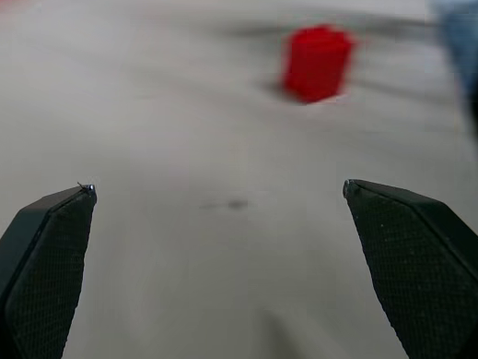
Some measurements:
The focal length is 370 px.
How wide is the red cube at column 317, row 63, for grasping purposes? In inches, please. Answer: 1.5 inches
what depth is the red cube at column 317, row 63 at
In inches, please. Answer: 8.6 inches
